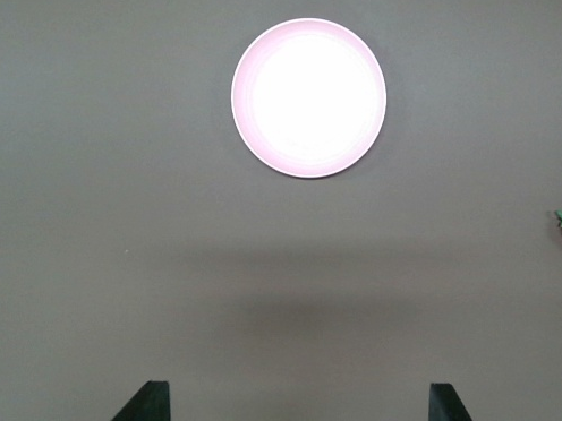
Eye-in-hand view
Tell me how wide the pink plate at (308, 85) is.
198 mm.
